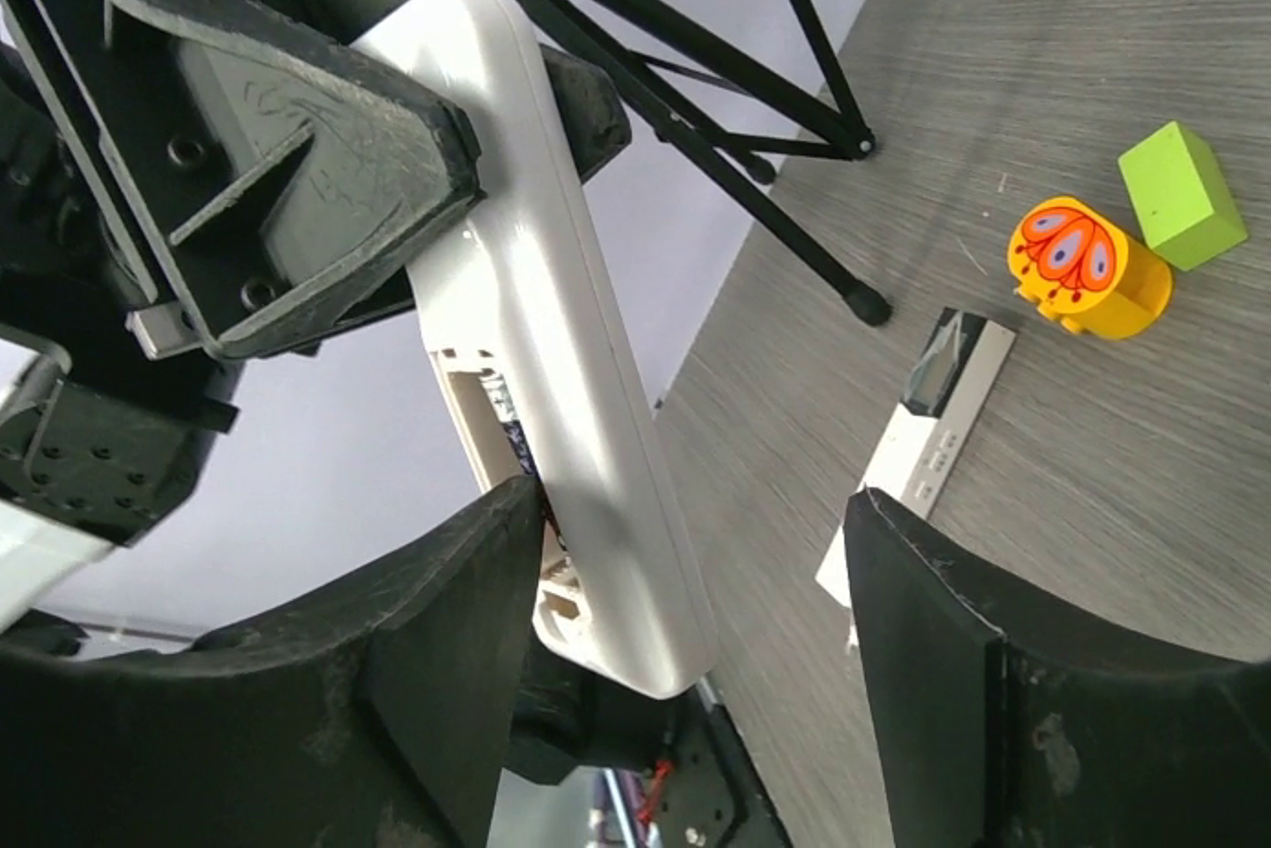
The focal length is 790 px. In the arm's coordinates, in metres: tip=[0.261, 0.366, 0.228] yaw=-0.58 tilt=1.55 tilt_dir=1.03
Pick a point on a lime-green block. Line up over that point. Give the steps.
Lime-green block: at (1180, 193)
Spot straight below the gripper: (691, 500)
Gap right in the image ≈ 0.057 m
Gap up in the image ≈ 0.165 m
Image right, in the arm's axes = (cos(yaw), sin(yaw)) = (cos(-0.58), sin(-0.58)) = (0.836, -0.548)
Image up, in the arm's axes = (-sin(yaw), cos(yaw)) = (0.548, 0.836)
Move = gap right · image right + gap up · image up = 0.057 · (0.836, -0.548) + 0.165 · (0.548, 0.836) = (0.138, 0.107) m
Goal = tip + move = (0.261, 0.366) + (0.138, 0.107) = (0.399, 0.473) m
Distance to move = √(0.138² + 0.107²) = 0.175 m
Lined up already (within 0.02 m)? 0.175 ≥ 0.02, so no
